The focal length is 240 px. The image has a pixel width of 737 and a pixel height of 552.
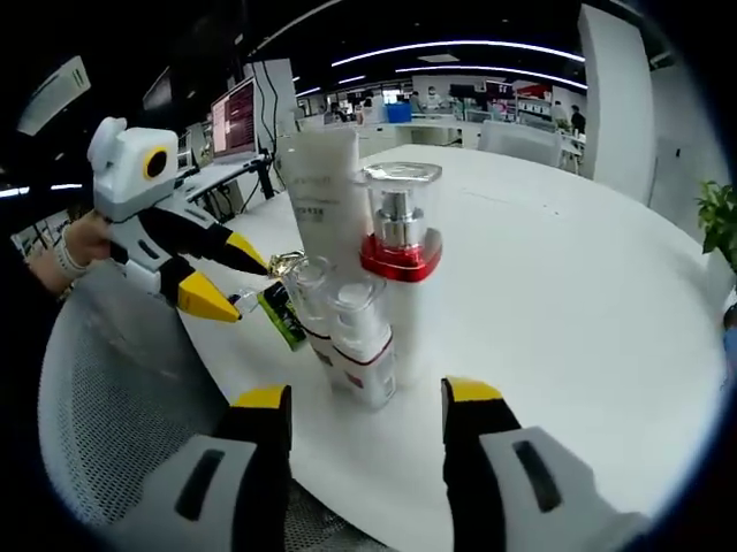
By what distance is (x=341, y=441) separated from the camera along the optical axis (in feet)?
0.507

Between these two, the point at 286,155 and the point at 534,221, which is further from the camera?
the point at 534,221

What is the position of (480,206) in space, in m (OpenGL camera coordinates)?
(0.228, 0.137, -0.430)

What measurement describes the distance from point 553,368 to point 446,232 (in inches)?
10.22

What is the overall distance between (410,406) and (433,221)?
0.310 metres

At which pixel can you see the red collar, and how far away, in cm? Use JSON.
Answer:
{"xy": [399, 263], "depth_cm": 11.0}

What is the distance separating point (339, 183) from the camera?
0.115 m

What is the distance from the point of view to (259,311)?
0.925 ft

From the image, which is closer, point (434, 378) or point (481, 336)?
point (434, 378)

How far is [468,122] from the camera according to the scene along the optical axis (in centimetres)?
242.5

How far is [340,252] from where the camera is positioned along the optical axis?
5.32 inches

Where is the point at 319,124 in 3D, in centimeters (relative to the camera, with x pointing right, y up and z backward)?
(-71.5, 233.4, -319.2)

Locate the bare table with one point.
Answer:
(576,265)

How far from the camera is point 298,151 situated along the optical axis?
11.8cm

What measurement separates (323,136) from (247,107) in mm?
605

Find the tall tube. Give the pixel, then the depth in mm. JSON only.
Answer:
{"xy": [325, 190], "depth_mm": 121}

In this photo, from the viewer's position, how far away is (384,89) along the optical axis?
4353mm

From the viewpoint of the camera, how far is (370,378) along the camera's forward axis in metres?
0.134

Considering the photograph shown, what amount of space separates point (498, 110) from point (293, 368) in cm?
370.2
